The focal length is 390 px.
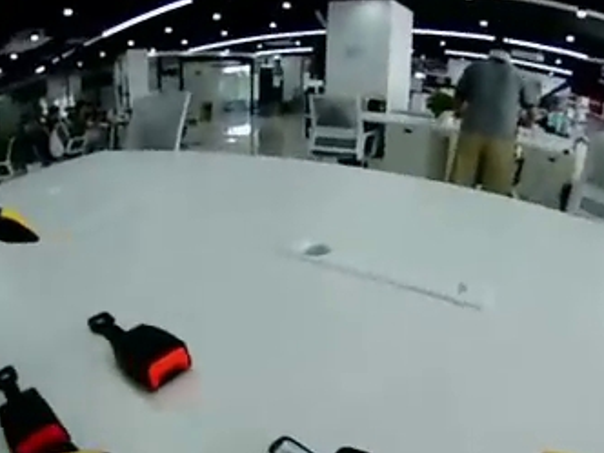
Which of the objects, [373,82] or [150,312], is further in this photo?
[373,82]

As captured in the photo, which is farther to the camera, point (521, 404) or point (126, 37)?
point (126, 37)

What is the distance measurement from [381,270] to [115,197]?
686 millimetres

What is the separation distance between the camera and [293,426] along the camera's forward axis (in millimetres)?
258

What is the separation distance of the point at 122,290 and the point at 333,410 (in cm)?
31.7

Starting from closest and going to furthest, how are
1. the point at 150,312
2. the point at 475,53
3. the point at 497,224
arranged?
1. the point at 150,312
2. the point at 497,224
3. the point at 475,53

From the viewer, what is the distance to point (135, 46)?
5870 millimetres

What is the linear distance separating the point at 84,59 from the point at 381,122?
5.278 m

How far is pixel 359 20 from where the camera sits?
4.790 metres

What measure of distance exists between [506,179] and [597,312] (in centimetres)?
239.5

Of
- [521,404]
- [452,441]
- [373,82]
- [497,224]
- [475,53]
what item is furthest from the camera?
[475,53]

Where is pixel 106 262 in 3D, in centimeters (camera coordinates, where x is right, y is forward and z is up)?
(-29.4, 52.4, -4.6)

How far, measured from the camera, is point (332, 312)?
407 mm

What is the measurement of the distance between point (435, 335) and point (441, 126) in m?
3.007

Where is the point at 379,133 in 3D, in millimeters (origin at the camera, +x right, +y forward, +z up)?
(703, 3435, 870)

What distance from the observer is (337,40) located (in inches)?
198.00

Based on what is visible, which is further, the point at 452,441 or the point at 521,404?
the point at 521,404

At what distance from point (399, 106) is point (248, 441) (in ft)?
17.826

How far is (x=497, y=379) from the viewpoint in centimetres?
29.9

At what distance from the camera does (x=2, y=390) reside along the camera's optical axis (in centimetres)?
25.9

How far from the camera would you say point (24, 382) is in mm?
277

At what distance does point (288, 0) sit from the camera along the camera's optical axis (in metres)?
5.276

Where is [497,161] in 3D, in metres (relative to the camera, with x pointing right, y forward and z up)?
(1.371, 2.456, 0.509)
